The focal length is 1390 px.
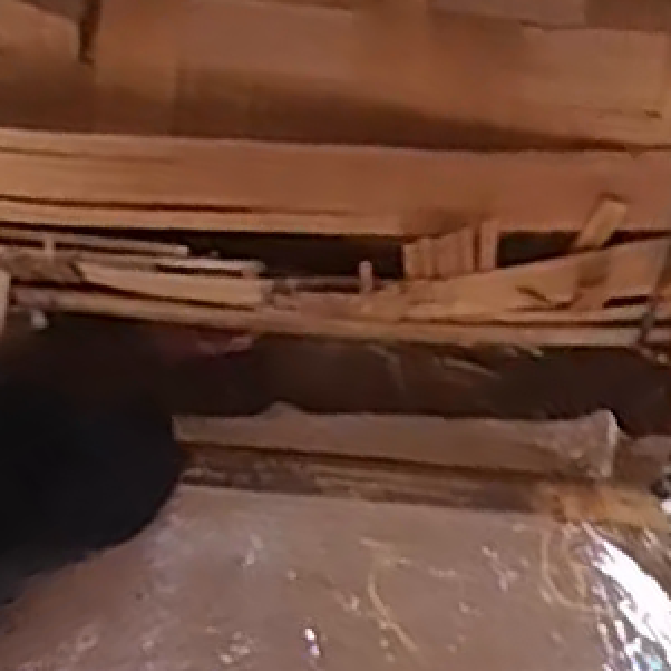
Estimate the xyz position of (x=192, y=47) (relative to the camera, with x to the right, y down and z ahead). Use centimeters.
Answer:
(-10.4, -21.0, 102.6)

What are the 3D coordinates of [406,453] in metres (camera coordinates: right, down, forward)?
(0.054, 0.090, 1.048)

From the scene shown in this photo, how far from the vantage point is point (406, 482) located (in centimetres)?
101.8

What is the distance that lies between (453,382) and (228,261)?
0.283 m

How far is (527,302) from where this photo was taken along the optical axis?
1011mm

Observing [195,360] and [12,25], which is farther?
[195,360]

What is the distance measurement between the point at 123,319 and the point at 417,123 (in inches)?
10.55

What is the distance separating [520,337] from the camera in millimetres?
1061

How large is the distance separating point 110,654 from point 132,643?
0.016 meters

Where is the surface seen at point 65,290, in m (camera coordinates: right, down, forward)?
(-0.199, -0.033, 1.031)

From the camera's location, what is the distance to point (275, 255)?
0.948 m

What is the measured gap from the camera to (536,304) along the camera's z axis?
101.6 centimetres

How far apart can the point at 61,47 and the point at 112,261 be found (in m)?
0.162

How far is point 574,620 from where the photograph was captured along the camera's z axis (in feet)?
3.049

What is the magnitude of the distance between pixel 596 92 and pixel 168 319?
0.358m

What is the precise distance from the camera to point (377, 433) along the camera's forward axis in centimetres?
106.1

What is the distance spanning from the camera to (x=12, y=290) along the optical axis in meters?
1.030

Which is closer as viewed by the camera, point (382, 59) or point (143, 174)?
point (143, 174)

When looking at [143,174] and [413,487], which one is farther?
[413,487]

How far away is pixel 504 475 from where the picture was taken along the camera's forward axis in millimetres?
1033

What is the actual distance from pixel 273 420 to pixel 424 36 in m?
0.302
